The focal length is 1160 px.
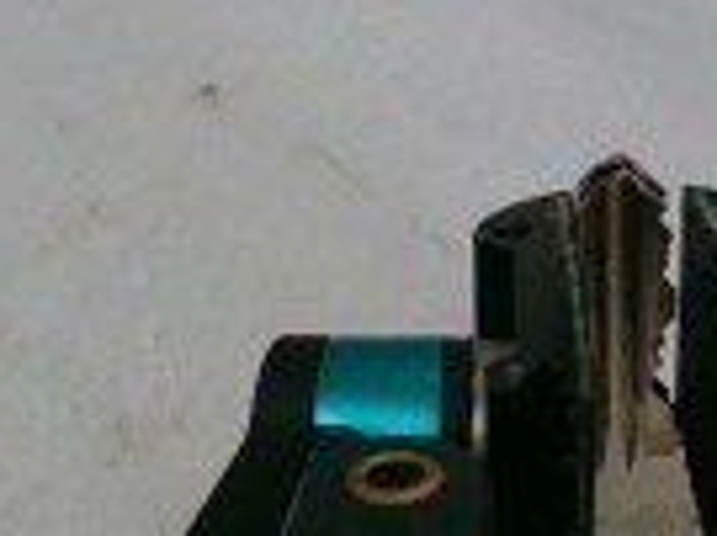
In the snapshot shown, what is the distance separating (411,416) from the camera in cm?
8.4

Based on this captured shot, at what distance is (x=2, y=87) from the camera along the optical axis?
14.50 inches

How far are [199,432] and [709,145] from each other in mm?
151

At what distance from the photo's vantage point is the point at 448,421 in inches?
3.29

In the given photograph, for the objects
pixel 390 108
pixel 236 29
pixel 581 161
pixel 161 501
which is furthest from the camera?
pixel 236 29

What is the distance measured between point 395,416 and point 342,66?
0.272 metres

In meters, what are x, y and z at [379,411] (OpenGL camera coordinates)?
(0.002, -0.010, -0.085)

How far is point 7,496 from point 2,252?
7.6 centimetres

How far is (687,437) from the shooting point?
0.107 metres

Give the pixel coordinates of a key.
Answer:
(618, 315)

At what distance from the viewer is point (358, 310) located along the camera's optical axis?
0.951ft

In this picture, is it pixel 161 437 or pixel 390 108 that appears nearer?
pixel 161 437

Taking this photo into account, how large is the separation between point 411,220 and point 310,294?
0.033m

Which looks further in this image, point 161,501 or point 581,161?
point 581,161

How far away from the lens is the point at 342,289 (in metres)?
0.295

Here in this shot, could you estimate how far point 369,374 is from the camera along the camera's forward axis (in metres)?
0.087

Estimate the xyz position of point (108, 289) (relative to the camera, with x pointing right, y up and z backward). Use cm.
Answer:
(-6.3, -0.5, -30.9)

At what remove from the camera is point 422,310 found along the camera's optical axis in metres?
0.286
